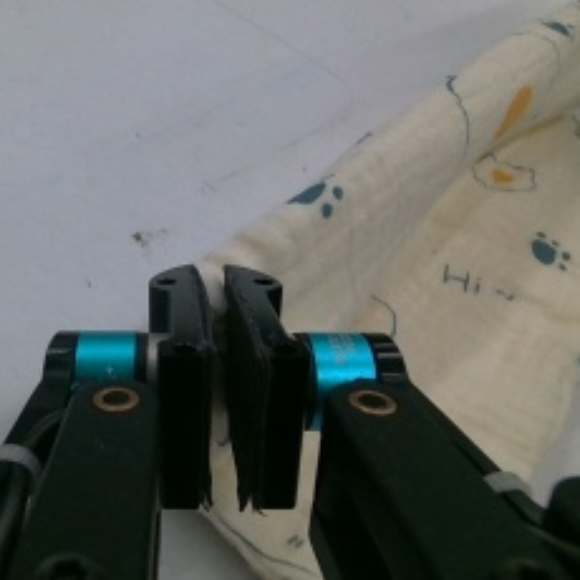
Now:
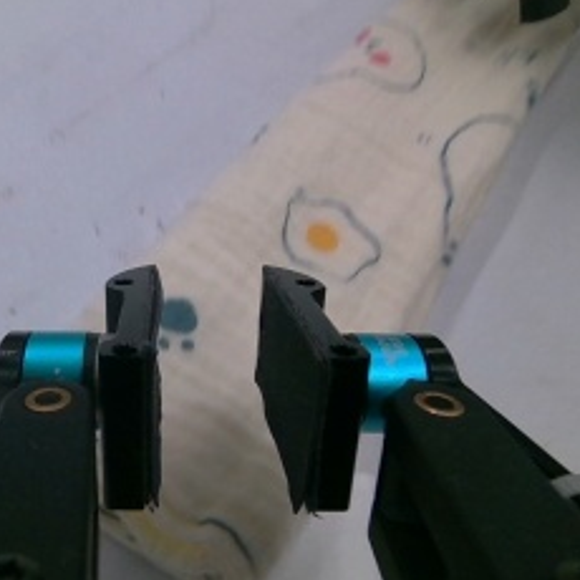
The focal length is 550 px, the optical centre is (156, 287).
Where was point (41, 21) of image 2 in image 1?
[195, 83]
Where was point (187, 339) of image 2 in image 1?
hidden
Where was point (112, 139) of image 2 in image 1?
[258, 202]
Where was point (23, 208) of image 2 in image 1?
[176, 250]
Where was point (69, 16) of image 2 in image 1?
[220, 83]
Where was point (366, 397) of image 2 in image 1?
on the gripper
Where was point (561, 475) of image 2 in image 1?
on the gripper
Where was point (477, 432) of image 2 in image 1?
on the gripper
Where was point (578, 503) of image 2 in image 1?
on the gripper
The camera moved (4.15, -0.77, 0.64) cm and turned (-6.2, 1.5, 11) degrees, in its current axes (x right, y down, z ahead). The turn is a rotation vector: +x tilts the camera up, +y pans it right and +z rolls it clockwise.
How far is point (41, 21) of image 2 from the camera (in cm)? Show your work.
Same point in image 1: (195, 83)
Lens distortion: small
With the camera's turn undone = (195, 83) rotated by (6.2, -1.5, -11) degrees = (135, 10)
Shift in x = 135 - 41 = 94 px
Pixels from centre = 135 - 156 = -21 px
Depth = (focal length · move right - pixels from centre · move ahead) / shift = (550 · 4.15 - (-21) · 0.64) / 94 = (2282.5 - (-13.44)) / 94 = 2295.94 / 94 = 24.4 cm
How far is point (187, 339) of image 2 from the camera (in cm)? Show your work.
Same point in image 1: hidden, so can't triangulate
Depth ≈ 12.5 cm
